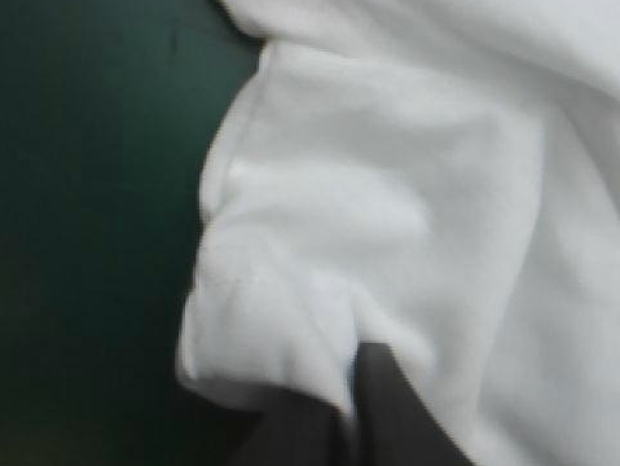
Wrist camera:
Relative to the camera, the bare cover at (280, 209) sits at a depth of 11.5 centimetres.
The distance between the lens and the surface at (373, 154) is 11.9 centimetres.
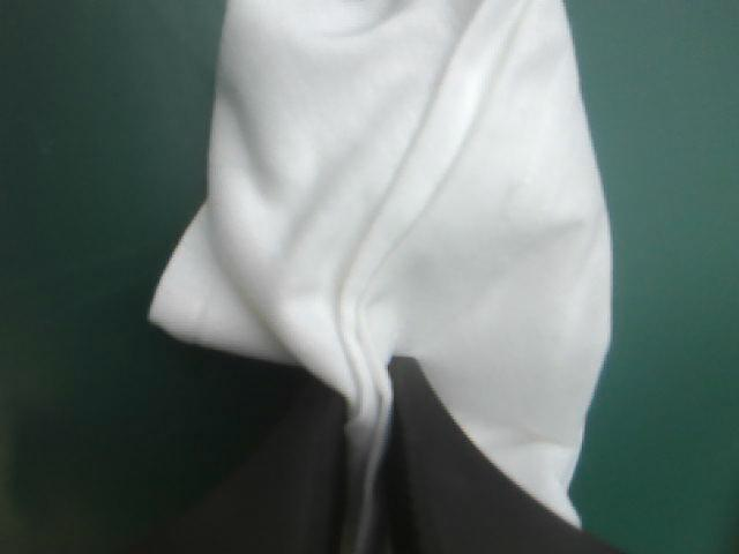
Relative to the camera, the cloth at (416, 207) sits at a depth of 11.9 centimetres.
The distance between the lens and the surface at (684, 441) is 15.3 centimetres.
